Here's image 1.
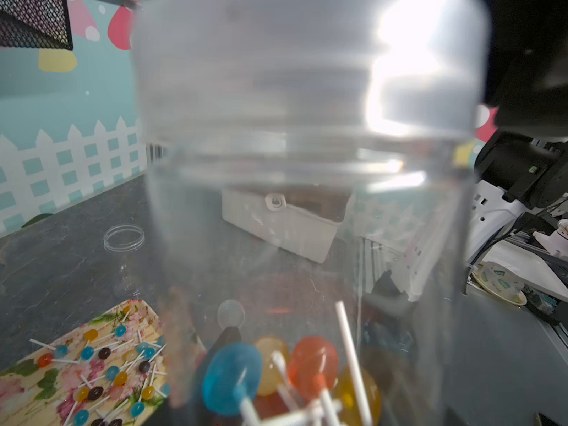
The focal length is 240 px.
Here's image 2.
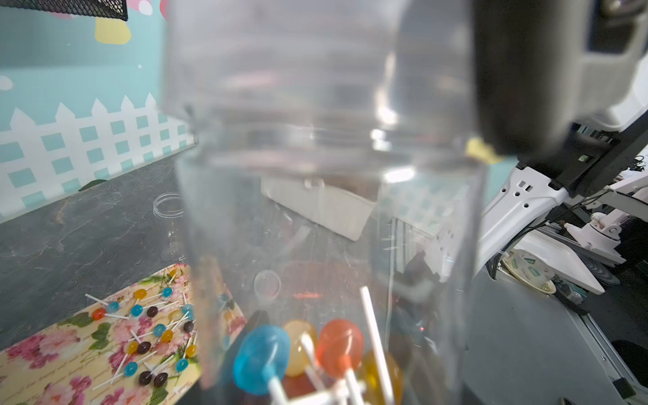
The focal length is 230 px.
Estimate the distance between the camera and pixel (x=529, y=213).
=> Approximately 31.4 centimetres
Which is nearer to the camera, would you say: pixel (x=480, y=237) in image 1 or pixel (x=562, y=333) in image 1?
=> Pixel (x=480, y=237) in image 1
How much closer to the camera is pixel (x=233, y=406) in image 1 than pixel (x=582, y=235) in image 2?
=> 92.0 centimetres
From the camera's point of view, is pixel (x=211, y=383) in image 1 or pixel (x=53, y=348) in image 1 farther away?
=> Pixel (x=53, y=348) in image 1
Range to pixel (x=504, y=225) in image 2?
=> Approximately 33.4 centimetres
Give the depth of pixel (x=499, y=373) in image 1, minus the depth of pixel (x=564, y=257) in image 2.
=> -37.8 centimetres
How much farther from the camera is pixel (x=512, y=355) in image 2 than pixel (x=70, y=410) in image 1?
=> 15.8 centimetres
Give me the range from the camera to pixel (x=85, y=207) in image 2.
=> Approximately 46.1 centimetres
